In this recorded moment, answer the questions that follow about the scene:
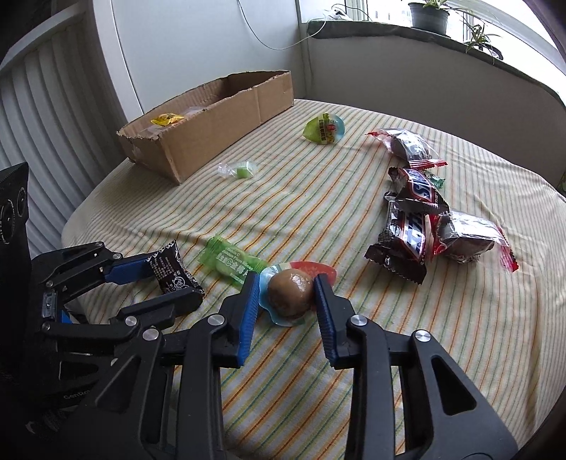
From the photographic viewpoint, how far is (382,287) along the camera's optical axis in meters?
0.121

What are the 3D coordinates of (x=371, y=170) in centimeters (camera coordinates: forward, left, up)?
(20.1, -8.8, 5.3)

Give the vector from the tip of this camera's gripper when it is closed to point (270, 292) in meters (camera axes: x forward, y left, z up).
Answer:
(-0.014, 0.008, -0.001)

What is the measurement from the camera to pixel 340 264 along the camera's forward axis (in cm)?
13.6

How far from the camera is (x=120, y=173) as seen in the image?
27.5 centimetres

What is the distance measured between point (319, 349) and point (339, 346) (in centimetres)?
4.0

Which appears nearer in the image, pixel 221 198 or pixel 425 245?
pixel 425 245

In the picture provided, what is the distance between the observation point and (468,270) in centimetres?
11.4

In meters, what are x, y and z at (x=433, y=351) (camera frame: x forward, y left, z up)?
(0.053, -0.053, -0.045)

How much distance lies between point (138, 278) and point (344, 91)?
2.660 ft

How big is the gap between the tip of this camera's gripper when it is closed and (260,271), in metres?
0.018

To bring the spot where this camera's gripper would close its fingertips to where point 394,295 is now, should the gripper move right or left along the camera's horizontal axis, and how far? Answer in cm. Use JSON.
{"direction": "right", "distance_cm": 6.6}

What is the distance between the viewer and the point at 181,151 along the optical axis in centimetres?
20.0

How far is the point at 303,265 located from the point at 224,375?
3.27 inches

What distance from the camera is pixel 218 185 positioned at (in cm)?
20.5

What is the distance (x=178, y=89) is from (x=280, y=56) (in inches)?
15.36

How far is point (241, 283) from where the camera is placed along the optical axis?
13.4cm

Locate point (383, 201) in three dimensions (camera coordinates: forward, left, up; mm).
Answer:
(171, -84, 18)

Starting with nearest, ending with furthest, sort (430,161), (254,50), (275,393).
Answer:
1. (275,393)
2. (430,161)
3. (254,50)

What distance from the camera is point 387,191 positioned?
17.6 cm

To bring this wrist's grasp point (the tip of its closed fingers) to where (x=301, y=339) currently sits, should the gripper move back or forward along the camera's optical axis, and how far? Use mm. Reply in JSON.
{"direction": "back", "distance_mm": 22}

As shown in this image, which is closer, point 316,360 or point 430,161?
point 316,360

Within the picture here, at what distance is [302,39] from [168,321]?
2.869 feet

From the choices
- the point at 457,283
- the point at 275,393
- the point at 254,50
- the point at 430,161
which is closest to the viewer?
the point at 275,393

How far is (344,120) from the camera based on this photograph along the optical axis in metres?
0.281

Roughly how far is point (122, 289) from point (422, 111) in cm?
82.1

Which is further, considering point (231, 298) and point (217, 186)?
point (217, 186)
